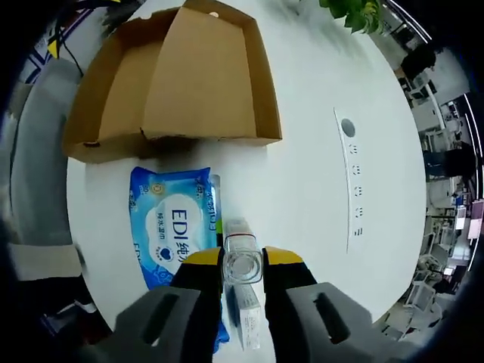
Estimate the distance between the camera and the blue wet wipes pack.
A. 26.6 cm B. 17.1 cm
B
